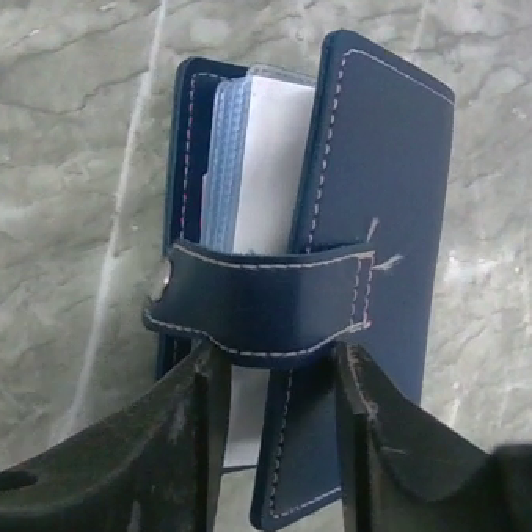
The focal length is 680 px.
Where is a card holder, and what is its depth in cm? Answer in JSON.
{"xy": [339, 289], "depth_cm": 14.9}
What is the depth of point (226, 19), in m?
0.165
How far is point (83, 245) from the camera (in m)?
0.155
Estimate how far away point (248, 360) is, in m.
0.140
